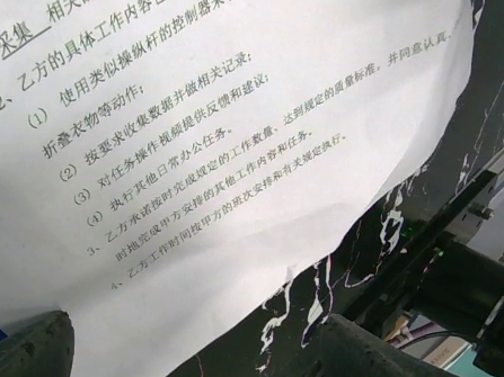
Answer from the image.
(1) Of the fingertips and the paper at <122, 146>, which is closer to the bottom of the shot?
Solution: The fingertips.
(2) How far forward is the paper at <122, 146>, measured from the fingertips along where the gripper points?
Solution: 24 mm forward.
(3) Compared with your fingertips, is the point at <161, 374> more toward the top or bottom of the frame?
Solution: Bottom.
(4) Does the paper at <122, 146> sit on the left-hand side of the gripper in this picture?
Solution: yes
